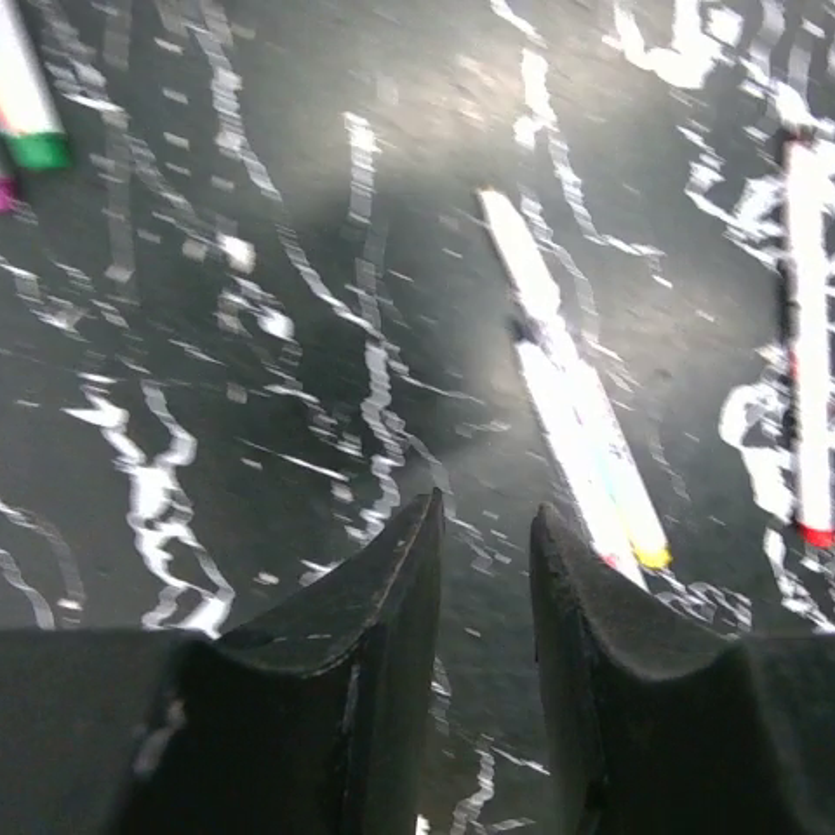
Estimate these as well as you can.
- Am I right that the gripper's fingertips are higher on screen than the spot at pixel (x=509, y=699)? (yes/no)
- Yes.
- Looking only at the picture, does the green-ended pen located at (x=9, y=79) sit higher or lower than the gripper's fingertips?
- In the picture, the green-ended pen located at (x=9, y=79) appears higher than the gripper's fingertips.
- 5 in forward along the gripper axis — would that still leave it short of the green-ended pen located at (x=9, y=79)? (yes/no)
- no
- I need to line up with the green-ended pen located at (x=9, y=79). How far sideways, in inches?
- Something like 4.4 in to the left.
